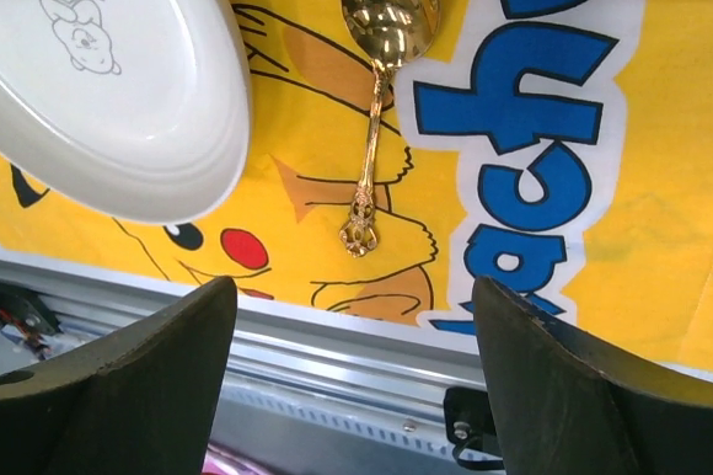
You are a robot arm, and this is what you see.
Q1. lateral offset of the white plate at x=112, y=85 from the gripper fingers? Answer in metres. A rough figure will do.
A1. Around 0.12 m left.

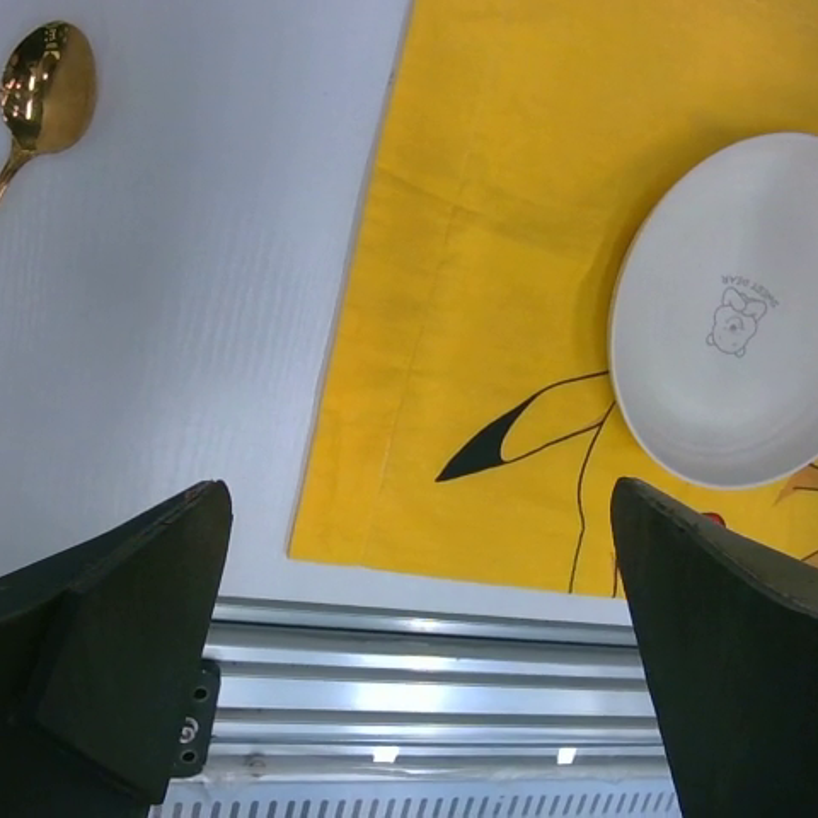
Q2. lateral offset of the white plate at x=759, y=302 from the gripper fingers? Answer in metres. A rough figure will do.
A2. Around 0.20 m right.

